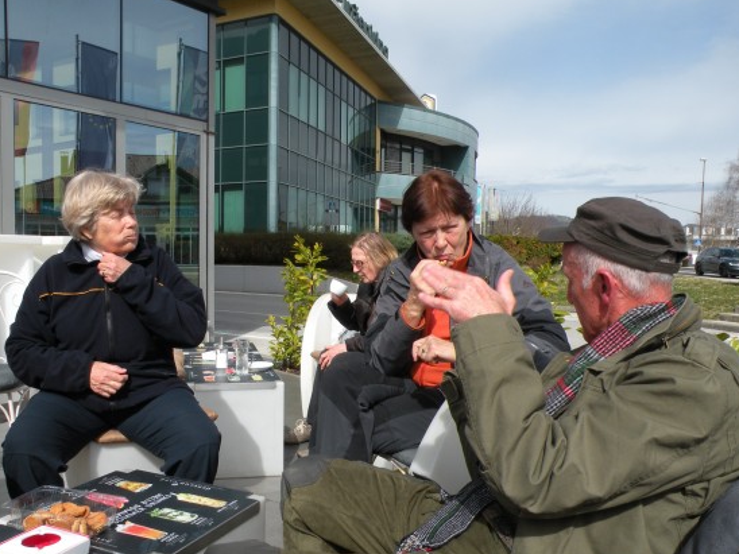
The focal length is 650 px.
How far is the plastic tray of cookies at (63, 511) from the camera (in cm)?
190.1
